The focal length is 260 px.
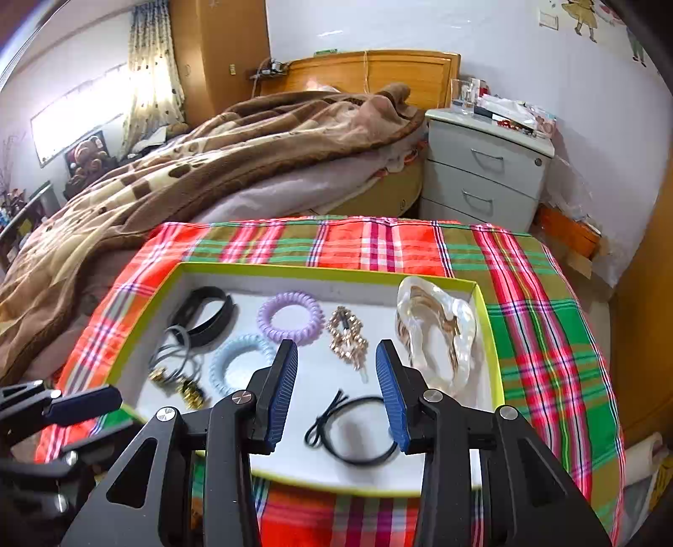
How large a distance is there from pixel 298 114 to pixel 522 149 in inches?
32.21

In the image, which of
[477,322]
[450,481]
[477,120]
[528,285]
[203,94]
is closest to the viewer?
[450,481]

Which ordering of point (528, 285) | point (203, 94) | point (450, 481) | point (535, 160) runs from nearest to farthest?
1. point (450, 481)
2. point (528, 285)
3. point (535, 160)
4. point (203, 94)

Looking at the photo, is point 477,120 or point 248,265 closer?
point 248,265

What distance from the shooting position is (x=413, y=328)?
157mm

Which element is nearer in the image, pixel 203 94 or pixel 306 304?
pixel 306 304

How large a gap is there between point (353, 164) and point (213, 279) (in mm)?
464

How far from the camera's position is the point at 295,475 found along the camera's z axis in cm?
12.4

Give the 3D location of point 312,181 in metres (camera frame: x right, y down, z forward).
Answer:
(-0.046, -0.216, 0.521)

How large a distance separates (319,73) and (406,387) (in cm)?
168.3

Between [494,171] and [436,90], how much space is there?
21.59 inches

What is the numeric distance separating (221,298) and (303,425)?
13.9 cm

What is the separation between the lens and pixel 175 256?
27.6 centimetres

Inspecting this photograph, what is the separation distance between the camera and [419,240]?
269mm

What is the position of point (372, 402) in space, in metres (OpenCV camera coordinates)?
(0.025, 0.079, 0.157)

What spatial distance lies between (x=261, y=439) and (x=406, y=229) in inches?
10.40

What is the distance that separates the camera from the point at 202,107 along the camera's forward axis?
1465mm

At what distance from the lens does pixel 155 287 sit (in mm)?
247

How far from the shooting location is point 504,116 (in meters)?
0.581

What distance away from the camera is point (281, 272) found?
21.6cm

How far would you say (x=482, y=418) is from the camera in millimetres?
65

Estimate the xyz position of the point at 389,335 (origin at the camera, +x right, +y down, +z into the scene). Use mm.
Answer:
(43, 40, 194)

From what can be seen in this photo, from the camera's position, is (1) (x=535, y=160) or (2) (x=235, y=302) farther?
(1) (x=535, y=160)
